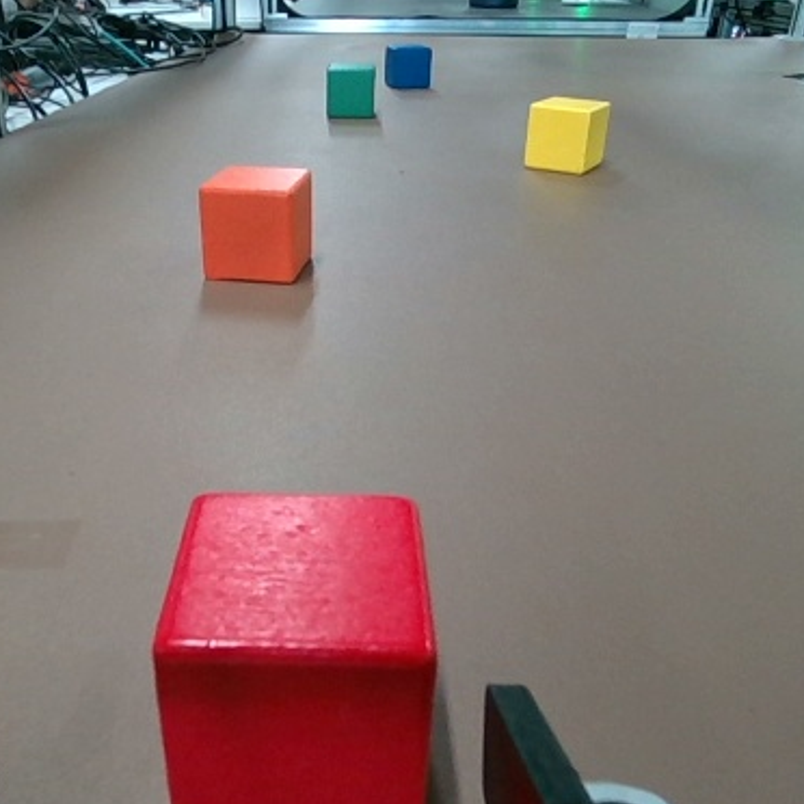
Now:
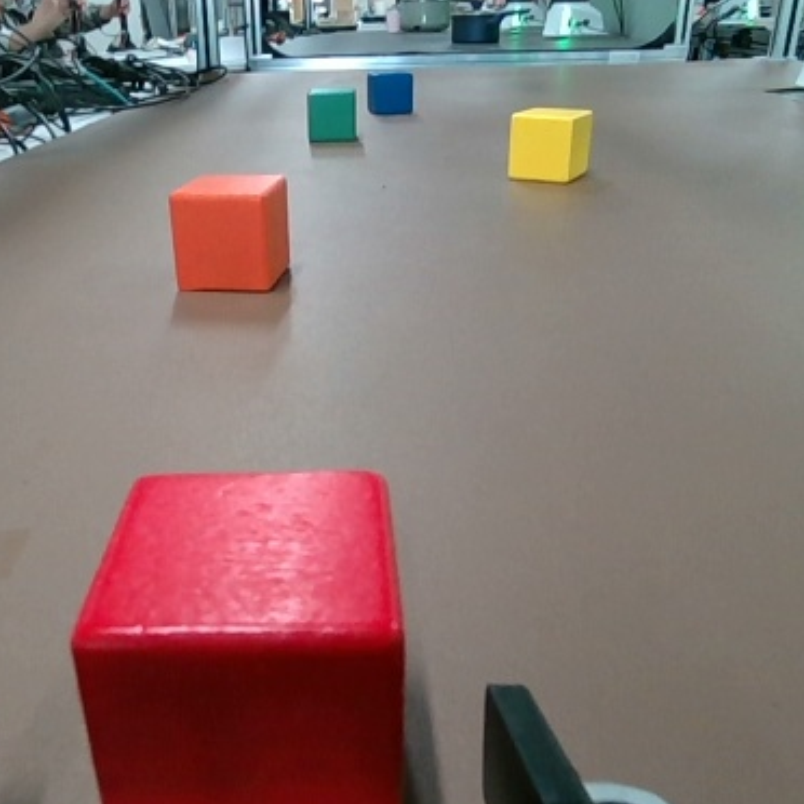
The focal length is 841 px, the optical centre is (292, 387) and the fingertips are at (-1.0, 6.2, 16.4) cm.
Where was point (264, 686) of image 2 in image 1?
[314, 693]
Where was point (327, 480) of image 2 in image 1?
[365, 505]
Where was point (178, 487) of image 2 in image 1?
[233, 505]
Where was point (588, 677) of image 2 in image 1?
[586, 679]
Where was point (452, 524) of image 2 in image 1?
[467, 530]
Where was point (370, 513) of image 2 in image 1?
[405, 538]
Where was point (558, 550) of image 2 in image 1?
[563, 557]
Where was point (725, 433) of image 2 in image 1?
[723, 443]
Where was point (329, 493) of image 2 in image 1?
[367, 517]
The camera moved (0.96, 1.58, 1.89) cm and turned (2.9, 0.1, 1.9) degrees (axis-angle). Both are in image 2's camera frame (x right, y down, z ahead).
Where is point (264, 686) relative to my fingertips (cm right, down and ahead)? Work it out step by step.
Same point in image 1: (314, 693)
Lens distortion: small
Corrected for the turn = (314, 693) rotated by (-2.9, -0.1, -1.9) degrees = (324, 741)
Disparity in x = 324 − 264 = 60 px
Pixels from centre = 324 − 292 = 32 px
Depth = (focal length × move right − pixels from centre × move ahead) ÷ disparity = (841 × 0.96 − 32 × 1.89) ÷ 60 = (807.36 − 60.48) ÷ 60 = 746.88 ÷ 60 = 12.4 cm
Right of the camera = (x − centre x) × depth ÷ focal length = (264 − 292) × 12.4 ÷ 841 = -0.4 cm
Down from the camera = (y − centre y) × depth ÷ focal length = (686 − 387) × 12.4 ÷ 841 = 4.4 cm
From the fingertips = (right, down, depth) − fingertips = (-0.4, 4.4, 12.4) − (-1.0, 6.2, 16.4) = (0.6, -1.8, -4.0) cm
Would closing now pinch that exact spot? no
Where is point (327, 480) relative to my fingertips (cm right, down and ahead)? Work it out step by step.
Same point in image 1: (365, 505)
Lens distortion: small
Corrected for the turn = (365, 505) rotated by (-2.9, -0.1, -1.9) degrees = (369, 546)
Disparity in y = 546 − 480 = 66 px
Pixels from centre = 546 − 387 = 159 px
Depth = (focal length × move down − pixels from centre × move ahead) ÷ disparity = (841 × 1.58 − 159 × 1.89) ÷ 66 = (1328.78 − 300.51) ÷ 66 = 1028.27 ÷ 66 = 15.6 cm
Right of the camera = (x − centre x) × depth ÷ focal length = (327 − 292) × 15.6 ÷ 841 = 0.6 cm
Down from the camera = (y − centre y) × depth ÷ focal length = (480 − 387) × 15.6 ÷ 841 = 1.7 cm
From the fingertips = (right, down, depth) − fingertips = (0.6, 1.7, 15.6) − (-1.0, 6.2, 16.4) = (1.6, -4.5, -0.8) cm
Would closing now pinch that exact spot? no
